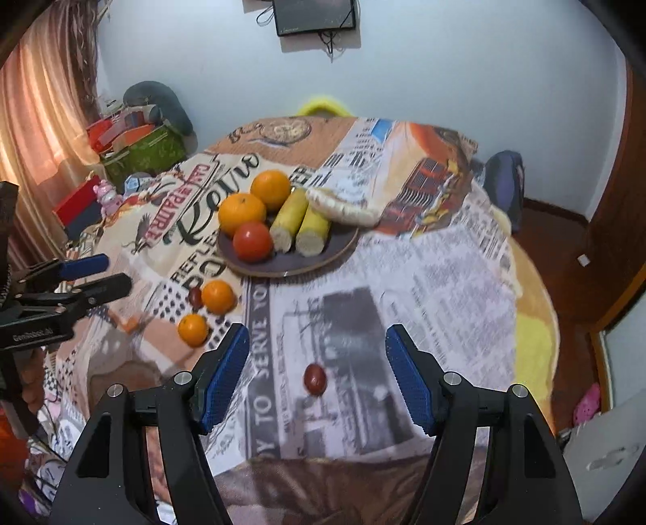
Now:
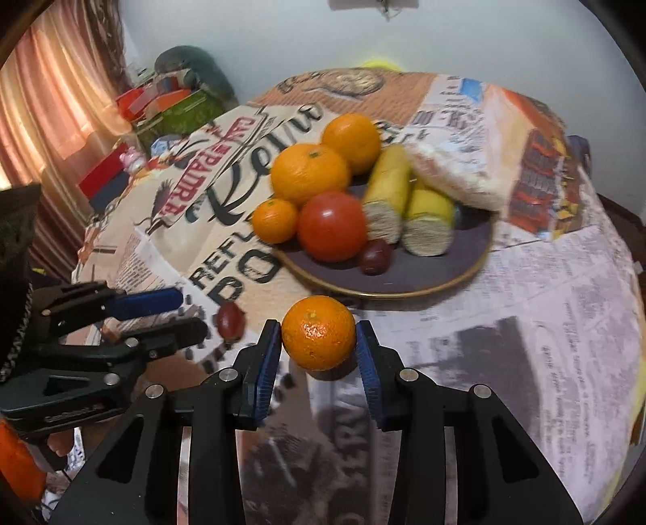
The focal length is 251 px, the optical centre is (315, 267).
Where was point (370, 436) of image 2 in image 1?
[271, 348]
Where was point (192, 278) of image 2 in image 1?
[171, 278]
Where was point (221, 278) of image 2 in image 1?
[190, 276]
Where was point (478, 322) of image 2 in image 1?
[339, 289]
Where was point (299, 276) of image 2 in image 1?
[234, 271]
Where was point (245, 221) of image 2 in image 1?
[204, 242]
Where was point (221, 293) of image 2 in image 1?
[190, 284]
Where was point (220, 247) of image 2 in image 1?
[188, 259]
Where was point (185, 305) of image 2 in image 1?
[168, 293]
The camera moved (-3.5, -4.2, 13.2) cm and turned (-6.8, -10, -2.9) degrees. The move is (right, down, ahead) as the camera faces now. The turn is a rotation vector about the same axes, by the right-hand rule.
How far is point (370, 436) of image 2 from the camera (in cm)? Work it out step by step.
Same point in image 1: (271, 348)
Lens distortion: too large to triangulate
Depth ≈ 10.9 cm
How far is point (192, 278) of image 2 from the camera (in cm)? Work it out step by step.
Same point in image 1: (171, 278)
Lens distortion: too large to triangulate
Depth ≈ 20.2 cm
